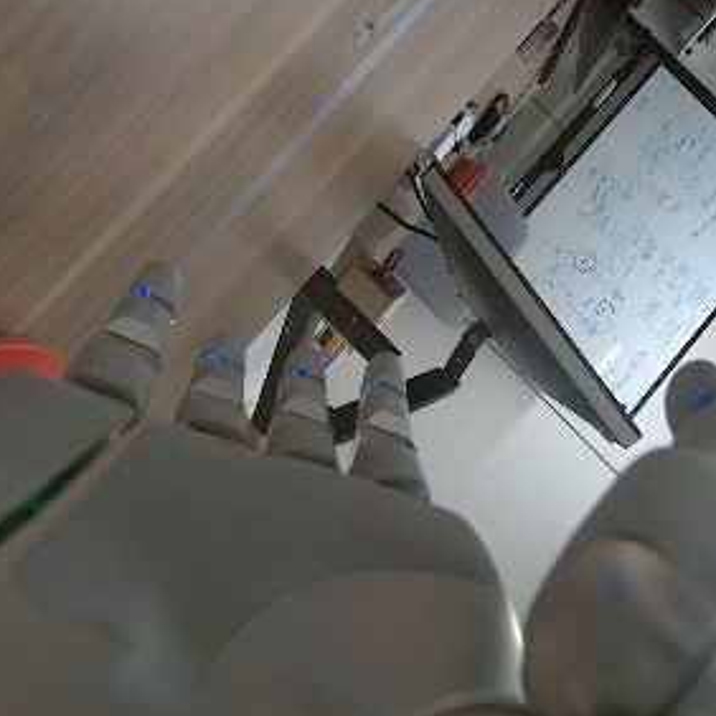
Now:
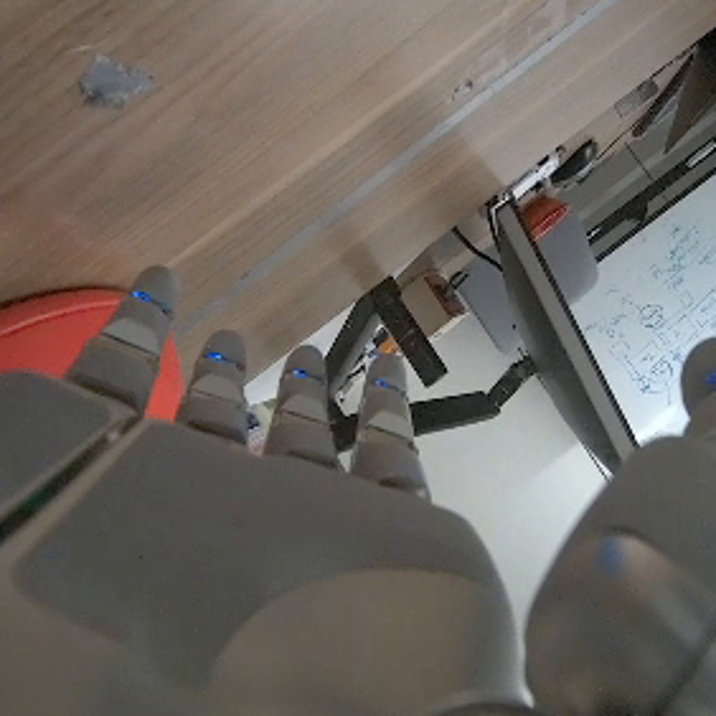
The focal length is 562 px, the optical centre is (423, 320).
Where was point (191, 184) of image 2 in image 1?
[53, 184]
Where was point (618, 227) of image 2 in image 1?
[539, 179]
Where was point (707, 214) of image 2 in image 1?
[620, 151]
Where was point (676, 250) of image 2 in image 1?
[598, 191]
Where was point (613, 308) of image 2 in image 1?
[548, 260]
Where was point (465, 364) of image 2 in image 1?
[417, 343]
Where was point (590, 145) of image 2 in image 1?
[501, 99]
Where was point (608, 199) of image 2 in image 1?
[526, 152]
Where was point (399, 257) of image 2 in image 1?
[328, 244]
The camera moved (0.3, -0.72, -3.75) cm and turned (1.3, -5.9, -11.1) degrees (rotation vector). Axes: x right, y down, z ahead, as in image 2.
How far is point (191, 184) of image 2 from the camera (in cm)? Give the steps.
Same point in image 1: (53, 184)
Lens distortion: small, but non-square pixels can throw off triangulation
Estimated depth ~ 26.4 cm
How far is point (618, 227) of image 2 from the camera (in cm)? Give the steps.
Same point in image 1: (539, 179)
Lens distortion: small, but non-square pixels can throw off triangulation
Estimated depth ~ 201.2 cm
